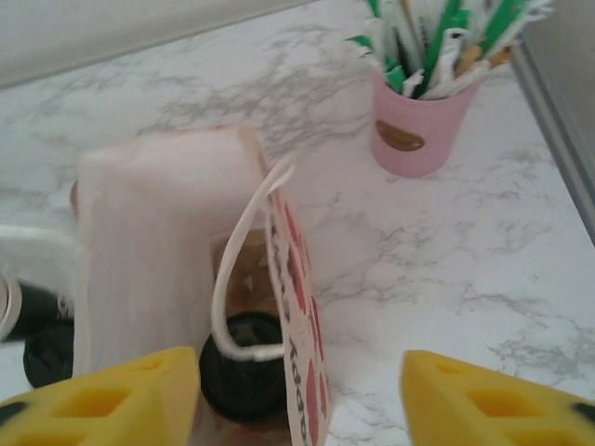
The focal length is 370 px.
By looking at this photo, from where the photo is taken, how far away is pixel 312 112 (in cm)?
52.8

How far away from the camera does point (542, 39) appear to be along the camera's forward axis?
20.64 inches

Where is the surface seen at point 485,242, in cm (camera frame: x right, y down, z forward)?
(22.3, 1.9, 43.1)

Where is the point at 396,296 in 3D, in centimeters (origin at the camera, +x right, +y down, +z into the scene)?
(11.6, 8.3, 42.9)

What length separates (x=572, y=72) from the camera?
1.582 feet

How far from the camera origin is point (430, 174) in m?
0.47

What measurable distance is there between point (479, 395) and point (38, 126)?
0.75 metres

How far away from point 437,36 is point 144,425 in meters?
0.35

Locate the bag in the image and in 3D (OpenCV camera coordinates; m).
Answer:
[153, 232], at (-0.121, 0.006, 0.307)

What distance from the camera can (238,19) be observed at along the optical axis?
0.61 m

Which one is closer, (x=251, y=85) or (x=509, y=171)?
(x=509, y=171)

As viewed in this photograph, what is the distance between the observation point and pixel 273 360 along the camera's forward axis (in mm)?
289

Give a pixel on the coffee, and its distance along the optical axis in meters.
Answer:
(244, 373), 0.288 meters

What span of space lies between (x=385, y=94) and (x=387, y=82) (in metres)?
0.01

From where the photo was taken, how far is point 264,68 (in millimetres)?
569

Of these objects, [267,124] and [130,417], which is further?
[267,124]

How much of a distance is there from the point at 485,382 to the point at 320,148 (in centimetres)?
45.9

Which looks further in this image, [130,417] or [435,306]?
[435,306]

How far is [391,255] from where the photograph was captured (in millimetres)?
445
